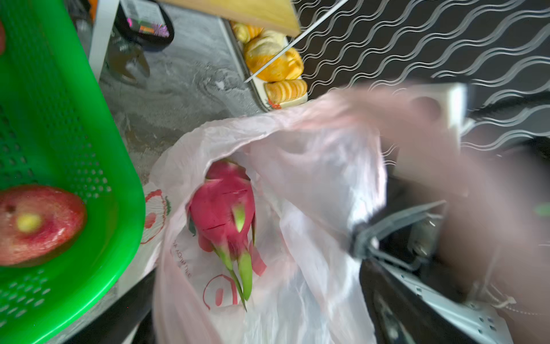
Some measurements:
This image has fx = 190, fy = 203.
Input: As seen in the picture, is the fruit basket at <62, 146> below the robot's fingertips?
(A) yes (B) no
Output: (B) no
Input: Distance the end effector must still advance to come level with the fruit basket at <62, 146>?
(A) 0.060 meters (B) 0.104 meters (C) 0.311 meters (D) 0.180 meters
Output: (B) 0.104 meters
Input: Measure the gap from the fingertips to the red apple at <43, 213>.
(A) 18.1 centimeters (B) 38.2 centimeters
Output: (A) 18.1 centimeters
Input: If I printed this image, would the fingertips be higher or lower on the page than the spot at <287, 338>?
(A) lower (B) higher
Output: (B) higher
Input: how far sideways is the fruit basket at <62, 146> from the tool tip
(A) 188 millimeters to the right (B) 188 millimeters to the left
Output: (B) 188 millimeters to the left
